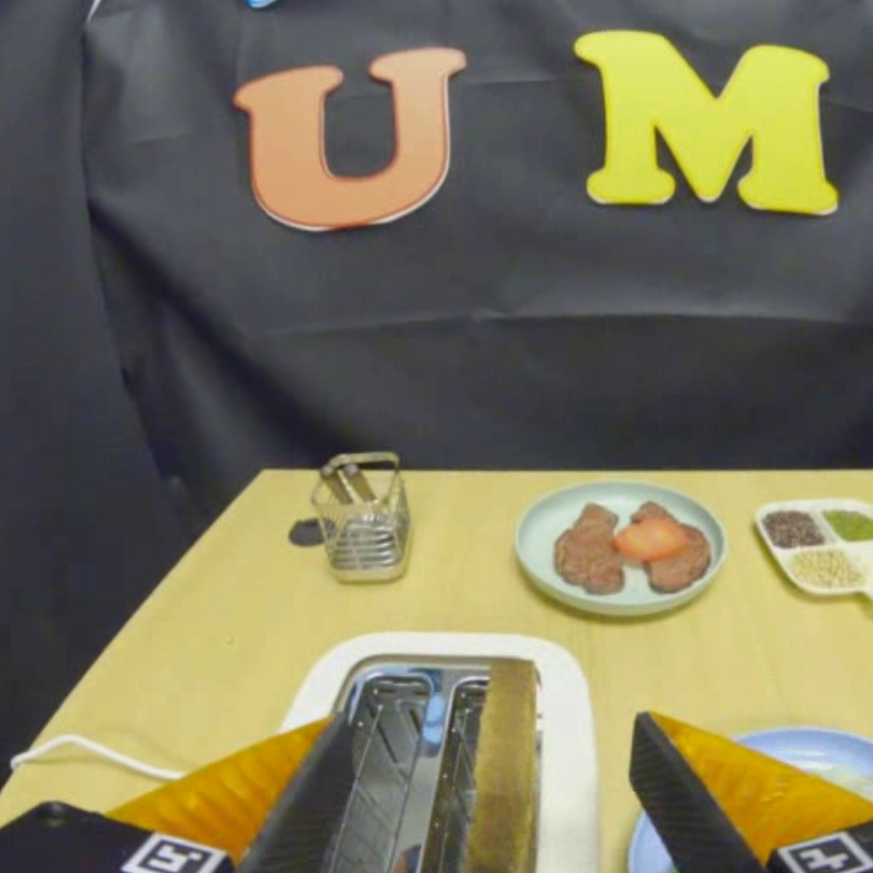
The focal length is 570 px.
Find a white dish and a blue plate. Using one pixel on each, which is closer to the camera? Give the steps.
White dish: at (613, 494), depth ≈ 61.7 cm
Blue plate: at (826, 751), depth ≈ 29.1 cm
Depths: 29.1 < 61.7
Closer to the camera: blue plate
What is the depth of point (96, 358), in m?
0.643
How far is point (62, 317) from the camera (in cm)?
57.1
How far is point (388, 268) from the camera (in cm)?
69.5
